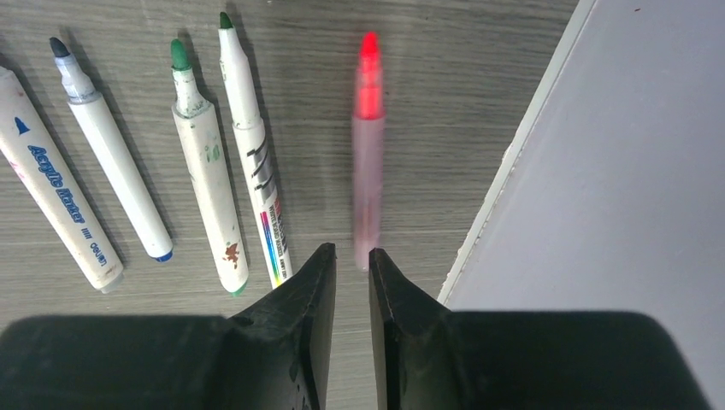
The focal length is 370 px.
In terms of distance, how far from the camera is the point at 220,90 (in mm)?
117

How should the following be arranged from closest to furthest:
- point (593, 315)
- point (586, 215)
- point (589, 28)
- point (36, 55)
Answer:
point (593, 315), point (36, 55), point (589, 28), point (586, 215)

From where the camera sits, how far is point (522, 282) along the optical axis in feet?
0.728

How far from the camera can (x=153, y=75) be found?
11.0 cm

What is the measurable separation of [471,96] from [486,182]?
1.77 inches

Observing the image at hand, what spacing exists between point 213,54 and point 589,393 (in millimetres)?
117

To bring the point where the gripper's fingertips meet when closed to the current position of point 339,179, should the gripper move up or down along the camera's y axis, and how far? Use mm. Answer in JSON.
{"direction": "up", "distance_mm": 30}

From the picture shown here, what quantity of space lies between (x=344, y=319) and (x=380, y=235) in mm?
73

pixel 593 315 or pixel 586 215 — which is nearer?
pixel 593 315

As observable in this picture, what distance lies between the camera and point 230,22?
3.89 inches

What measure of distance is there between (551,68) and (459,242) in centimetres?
9.1

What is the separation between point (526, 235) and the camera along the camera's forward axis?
191 mm

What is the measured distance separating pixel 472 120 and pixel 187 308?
16.3 cm

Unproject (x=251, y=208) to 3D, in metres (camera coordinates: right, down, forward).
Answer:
(-0.044, 0.000, 0.152)

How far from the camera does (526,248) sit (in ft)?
0.651

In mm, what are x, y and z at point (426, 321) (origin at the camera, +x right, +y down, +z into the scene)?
(14, 23, 75)

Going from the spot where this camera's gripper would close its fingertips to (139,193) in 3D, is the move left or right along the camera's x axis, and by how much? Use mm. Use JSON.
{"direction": "left", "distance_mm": 74}

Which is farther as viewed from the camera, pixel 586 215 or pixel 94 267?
pixel 586 215

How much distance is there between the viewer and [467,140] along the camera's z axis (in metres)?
0.146

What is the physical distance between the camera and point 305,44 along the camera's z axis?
111 mm

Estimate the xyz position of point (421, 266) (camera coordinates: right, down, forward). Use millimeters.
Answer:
(34, 31, 199)

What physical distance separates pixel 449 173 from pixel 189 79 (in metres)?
0.103

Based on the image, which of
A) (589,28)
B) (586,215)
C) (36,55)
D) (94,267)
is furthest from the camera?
(586,215)

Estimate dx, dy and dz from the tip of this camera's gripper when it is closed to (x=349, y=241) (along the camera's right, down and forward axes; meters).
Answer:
(-0.001, -0.003, 0.025)

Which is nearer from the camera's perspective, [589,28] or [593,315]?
[593,315]

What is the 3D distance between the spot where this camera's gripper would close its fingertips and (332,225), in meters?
0.022

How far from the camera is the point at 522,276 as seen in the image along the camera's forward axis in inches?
8.54
